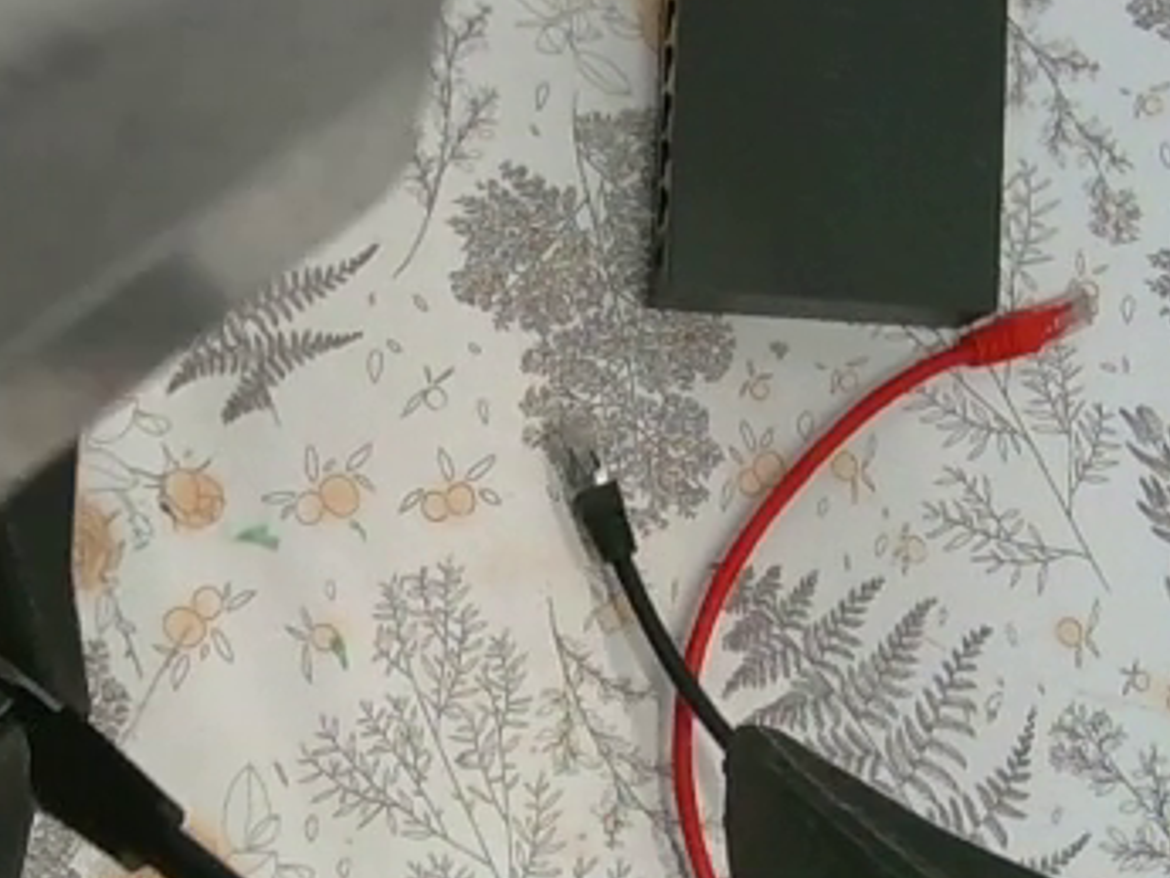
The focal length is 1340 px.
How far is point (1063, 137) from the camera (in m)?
0.418
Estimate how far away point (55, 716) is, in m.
0.180
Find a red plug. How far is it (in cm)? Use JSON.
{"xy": [1032, 330], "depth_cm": 40.4}
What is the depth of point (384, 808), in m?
0.401
